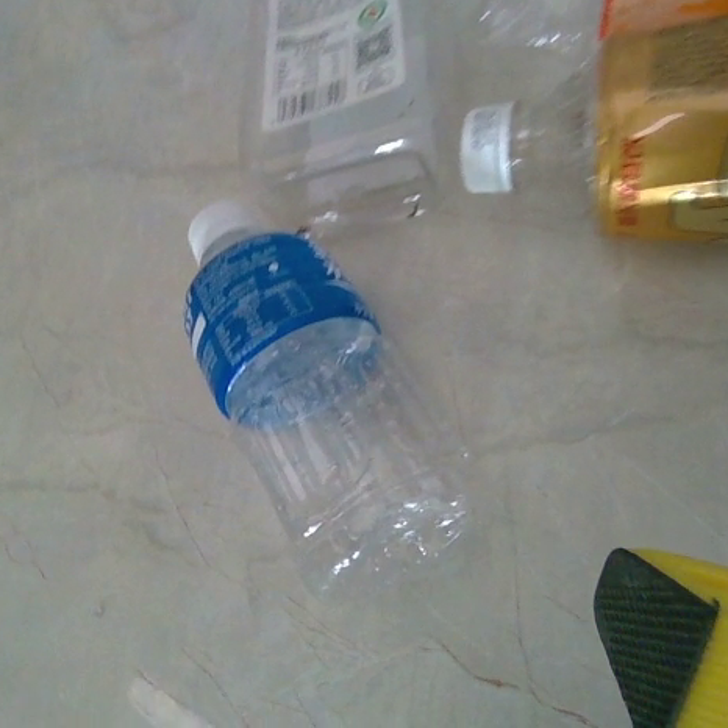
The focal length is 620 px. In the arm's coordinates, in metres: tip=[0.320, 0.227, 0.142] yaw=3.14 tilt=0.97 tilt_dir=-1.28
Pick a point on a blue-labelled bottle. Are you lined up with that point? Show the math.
Blue-labelled bottle: at (299, 392)
Going straight down, the gripper lands at: (448, 621)
Gap right in the picture: about -0.038 m
Gap up in the picture: about 0.075 m
Picture right, in the arm's axes = (cos(yaw), sin(yaw)) = (cos(3.14), sin(3.14)) = (-1.000, 0.002)
Picture up, in the arm's axes = (-sin(yaw), cos(yaw)) = (-0.002, -1.000)
Move = gap right * picture right + gap up * picture up = -0.038 * (-1.000, 0.002) + 0.075 * (-0.002, -1.000) = (0.038, -0.075) m
New position = tip + move = (0.320, 0.227) + (0.038, -0.075) = (0.358, 0.152) m
Distance to move = sqrt(0.038^2 + (-0.075)^2) = 0.084 m
Lined up (within 0.02 m)? 0.084 >= 0.02, so no
